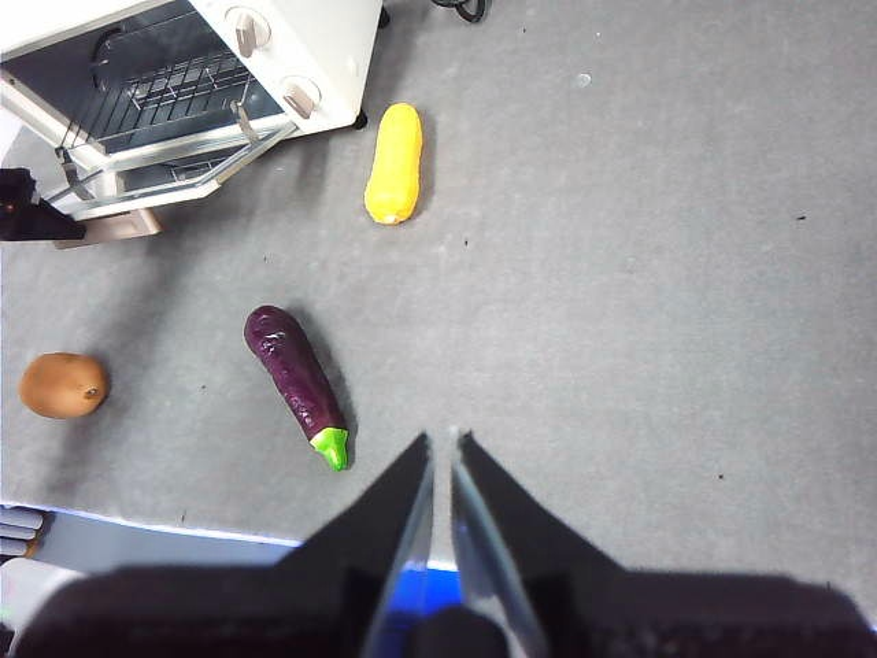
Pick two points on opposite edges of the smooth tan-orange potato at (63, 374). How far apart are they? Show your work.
Physical size: about 6.3 cm
Edge pixels: (63, 352), (63, 417)
Size in pixels = 417 - 352 = 65 px
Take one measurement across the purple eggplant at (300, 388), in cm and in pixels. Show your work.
Physical size: about 3.8 cm
Edge pixels: (283, 399), (324, 373)
Size in pixels = sqrt((324 - 283)^2 + (399 - 373)^2) = 49 px
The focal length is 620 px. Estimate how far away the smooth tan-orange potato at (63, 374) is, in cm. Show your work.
Depth = focal length * physical size / size in pixels = 620 * 6.3 / 65 = 60.1 cm
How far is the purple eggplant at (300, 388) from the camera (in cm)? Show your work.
Depth = focal length * physical size / size in pixels = 620 * 3.8 / 49 = 48.1 cm
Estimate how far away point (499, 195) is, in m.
0.54
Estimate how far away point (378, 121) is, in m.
0.64
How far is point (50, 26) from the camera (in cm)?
53.7
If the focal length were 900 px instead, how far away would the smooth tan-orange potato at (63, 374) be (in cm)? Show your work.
Depth = focal length * physical size / size in pixels = 900 * 6.3 / 65 = 87.2 cm
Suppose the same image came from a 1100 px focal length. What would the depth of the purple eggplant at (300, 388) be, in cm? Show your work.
Depth = focal length * physical size / size in pixels = 1100 * 3.8 / 49 = 85.3 cm
